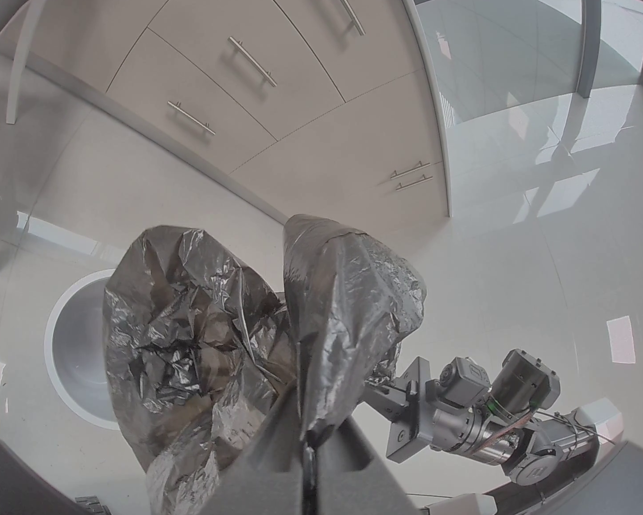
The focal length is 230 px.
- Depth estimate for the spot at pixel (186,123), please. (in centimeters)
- 51.2 cm
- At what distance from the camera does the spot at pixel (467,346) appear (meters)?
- 0.858 m
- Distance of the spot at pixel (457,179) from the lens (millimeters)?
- 1104 mm
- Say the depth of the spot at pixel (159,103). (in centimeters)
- 43.7 cm
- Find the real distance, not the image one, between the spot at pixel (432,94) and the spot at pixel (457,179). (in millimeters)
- 742 mm
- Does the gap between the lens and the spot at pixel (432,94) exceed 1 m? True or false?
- false
